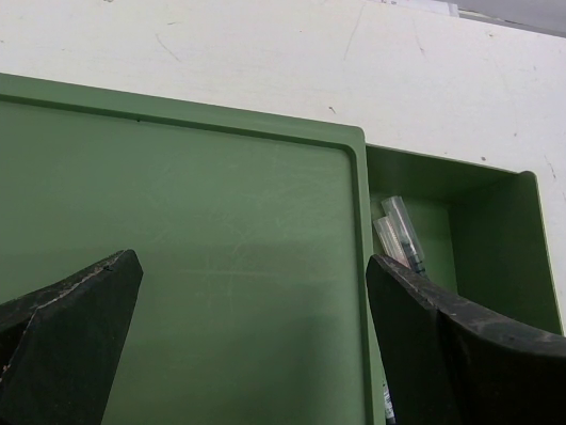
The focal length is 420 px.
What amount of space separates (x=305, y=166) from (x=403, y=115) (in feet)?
1.181

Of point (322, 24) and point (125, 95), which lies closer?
point (125, 95)

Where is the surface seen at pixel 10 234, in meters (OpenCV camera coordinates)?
(-0.096, 0.008, 0.141)

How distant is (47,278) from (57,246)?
0.012 meters

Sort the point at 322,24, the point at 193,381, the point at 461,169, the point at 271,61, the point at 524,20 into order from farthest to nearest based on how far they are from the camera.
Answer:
1. the point at 524,20
2. the point at 322,24
3. the point at 271,61
4. the point at 461,169
5. the point at 193,381

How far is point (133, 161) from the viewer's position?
6.42 inches

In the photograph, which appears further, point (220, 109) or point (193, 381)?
point (220, 109)

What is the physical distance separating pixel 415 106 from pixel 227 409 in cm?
45.7

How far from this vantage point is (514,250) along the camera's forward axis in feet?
0.811

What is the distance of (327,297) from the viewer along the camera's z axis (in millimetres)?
174

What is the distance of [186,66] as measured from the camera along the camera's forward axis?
1.421 ft

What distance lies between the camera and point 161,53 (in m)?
0.428

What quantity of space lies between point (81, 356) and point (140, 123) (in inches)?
3.82

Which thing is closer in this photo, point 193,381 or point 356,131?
point 193,381

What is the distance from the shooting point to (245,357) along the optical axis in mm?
157

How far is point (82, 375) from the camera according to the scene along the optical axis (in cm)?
10.6

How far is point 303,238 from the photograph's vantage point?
17.8cm

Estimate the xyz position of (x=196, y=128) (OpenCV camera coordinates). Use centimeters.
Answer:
(-3.7, -3.5, 17.5)

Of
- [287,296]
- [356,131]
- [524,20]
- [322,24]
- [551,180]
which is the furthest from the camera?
[524,20]

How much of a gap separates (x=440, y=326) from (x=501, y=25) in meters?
0.692

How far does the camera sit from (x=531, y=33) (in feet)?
2.094

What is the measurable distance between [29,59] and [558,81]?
0.685 meters

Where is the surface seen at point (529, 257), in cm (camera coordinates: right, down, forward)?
(13.7, 2.5, 23.7)
